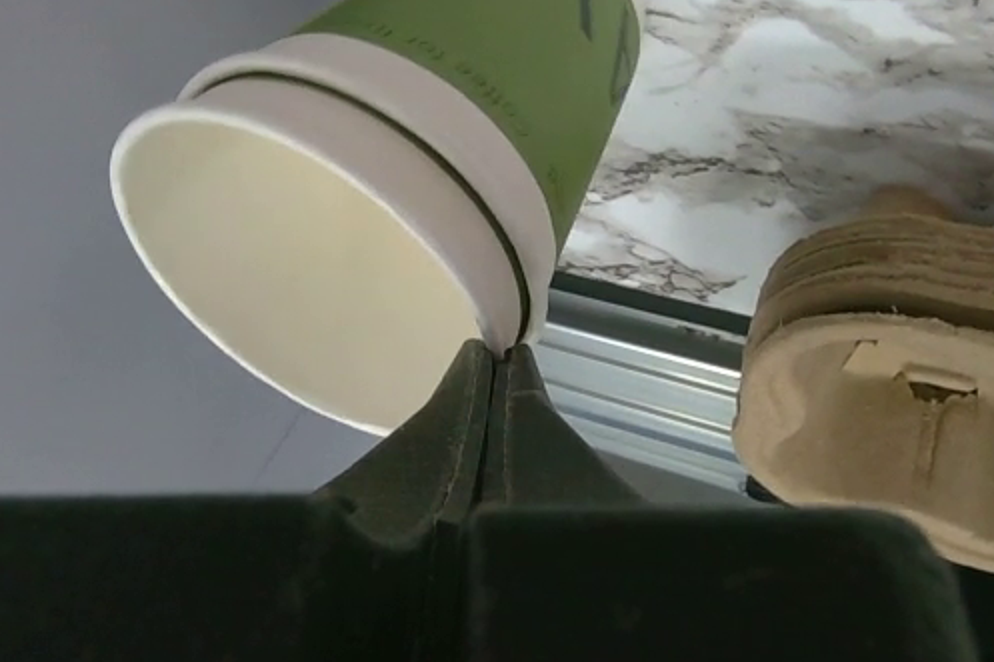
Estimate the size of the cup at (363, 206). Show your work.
Actual size ≈ 12.9 cm
Opposite edges: (192, 318), (641, 26)
Size in the image = √((641 - 192)² + (318 - 26)²) = 536 px
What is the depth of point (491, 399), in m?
0.111
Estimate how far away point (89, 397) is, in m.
0.227
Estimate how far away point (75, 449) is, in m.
0.227
